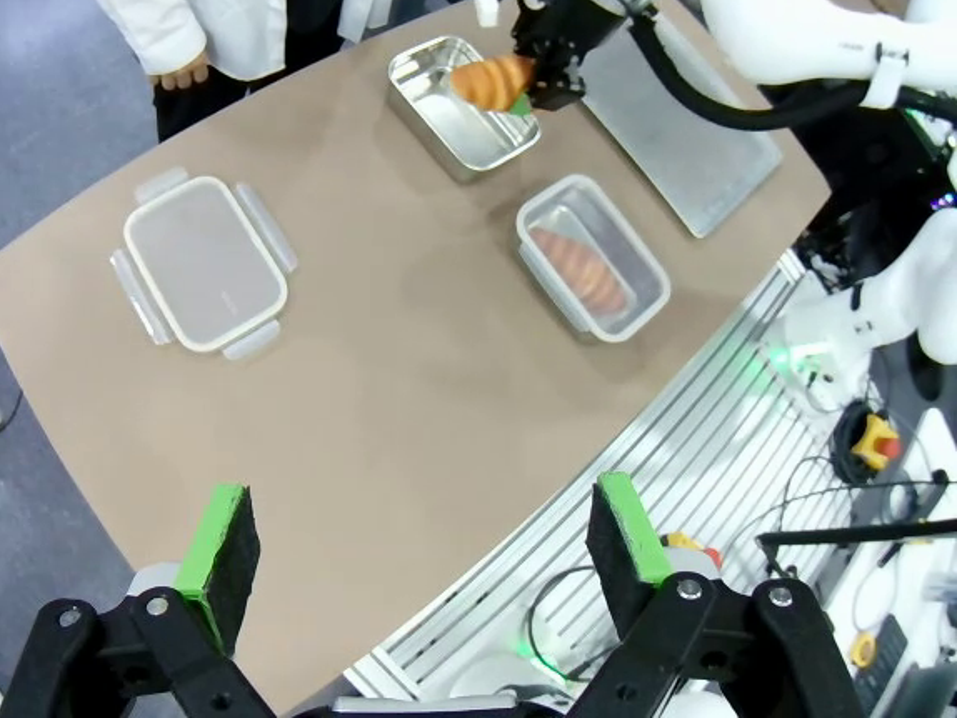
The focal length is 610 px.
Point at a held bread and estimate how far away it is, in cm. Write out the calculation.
Location: (489, 82)
Edges: (450, 84), (531, 84)
Apparent size = 531 − 450 = 81 px
True size ≈ 8.1 cm
Distance from the camera = focal length × true size / apparent size = 610 × 8.1 / 81 = 61.0 cm
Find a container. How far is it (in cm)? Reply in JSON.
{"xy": [459, 122], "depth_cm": 74.5}
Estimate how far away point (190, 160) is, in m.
0.654
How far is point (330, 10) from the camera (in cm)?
81.8
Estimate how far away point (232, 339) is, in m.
0.610
